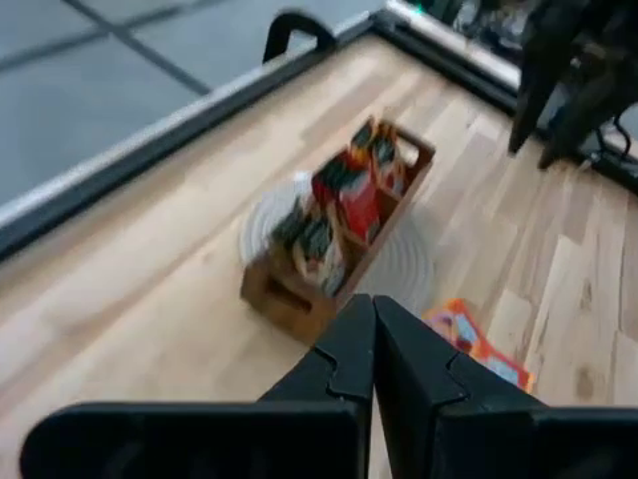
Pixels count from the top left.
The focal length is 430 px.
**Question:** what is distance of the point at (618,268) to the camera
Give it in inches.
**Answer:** That's 21.1 inches.

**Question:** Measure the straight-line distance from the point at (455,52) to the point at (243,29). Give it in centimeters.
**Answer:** approx 177.8 centimeters

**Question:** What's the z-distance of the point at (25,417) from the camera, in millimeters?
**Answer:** The depth is 283 millimeters.

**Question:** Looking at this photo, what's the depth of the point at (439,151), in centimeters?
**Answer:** Somewhere near 58.3 centimeters.

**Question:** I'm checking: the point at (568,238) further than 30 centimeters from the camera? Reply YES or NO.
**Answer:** YES

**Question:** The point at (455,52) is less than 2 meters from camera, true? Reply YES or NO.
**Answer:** YES

